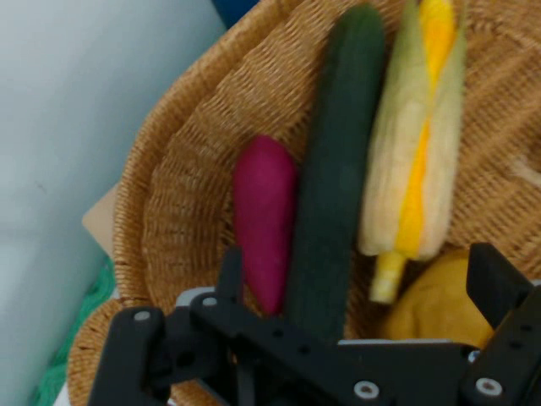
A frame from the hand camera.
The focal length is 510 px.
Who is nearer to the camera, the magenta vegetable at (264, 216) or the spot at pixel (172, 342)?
The nearer to the camera, of the magenta vegetable at (264, 216) and the spot at pixel (172, 342), is the spot at pixel (172, 342).
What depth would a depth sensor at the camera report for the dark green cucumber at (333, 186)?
The image puts the dark green cucumber at (333, 186) at a depth of 31.1 cm.
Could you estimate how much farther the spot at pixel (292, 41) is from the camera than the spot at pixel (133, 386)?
The depth gap between the spot at pixel (133, 386) and the farther spot at pixel (292, 41) is 24.9 cm.
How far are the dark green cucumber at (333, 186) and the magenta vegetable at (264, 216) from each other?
The segment joining the dark green cucumber at (333, 186) and the magenta vegetable at (264, 216) has a length of 4.7 cm.
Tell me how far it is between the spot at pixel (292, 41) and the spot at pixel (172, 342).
The vector from the spot at pixel (292, 41) to the spot at pixel (172, 342) has a length of 26.8 cm.
